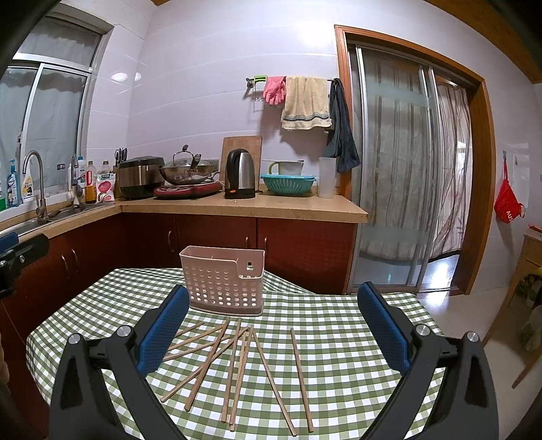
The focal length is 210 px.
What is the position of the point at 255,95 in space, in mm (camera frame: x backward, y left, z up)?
(-1183, 104, 814)

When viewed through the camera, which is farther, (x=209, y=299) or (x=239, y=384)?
(x=209, y=299)

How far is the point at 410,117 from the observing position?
49.33 inches

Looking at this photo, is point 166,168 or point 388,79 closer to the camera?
point 166,168

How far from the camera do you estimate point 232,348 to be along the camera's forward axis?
0.340m

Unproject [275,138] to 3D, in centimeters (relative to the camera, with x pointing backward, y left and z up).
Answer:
(-123.2, -3.0, 50.9)

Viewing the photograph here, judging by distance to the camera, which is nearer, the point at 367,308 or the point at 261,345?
the point at 367,308

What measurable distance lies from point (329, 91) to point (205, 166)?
85.5 cm

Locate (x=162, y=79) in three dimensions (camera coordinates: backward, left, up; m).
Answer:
(-1.224, 0.869, 1.146)

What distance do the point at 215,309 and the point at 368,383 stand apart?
0.363m

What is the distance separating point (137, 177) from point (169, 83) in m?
0.885

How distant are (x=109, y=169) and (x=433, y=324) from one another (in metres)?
1.708

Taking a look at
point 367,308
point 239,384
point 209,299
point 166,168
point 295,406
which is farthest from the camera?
point 166,168

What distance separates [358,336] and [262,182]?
1.050m

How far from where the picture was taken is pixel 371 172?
4.660 feet

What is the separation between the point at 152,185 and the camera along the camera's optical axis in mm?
1039

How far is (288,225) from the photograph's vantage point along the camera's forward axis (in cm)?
76.3

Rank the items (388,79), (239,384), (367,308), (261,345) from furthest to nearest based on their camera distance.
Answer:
(388,79), (261,345), (239,384), (367,308)

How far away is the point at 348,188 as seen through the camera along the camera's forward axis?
1192mm

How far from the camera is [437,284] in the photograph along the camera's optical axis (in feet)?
4.955

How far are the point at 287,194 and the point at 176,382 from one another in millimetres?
942

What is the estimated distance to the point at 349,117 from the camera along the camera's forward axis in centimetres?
104.8

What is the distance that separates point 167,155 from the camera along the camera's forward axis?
4.445 ft
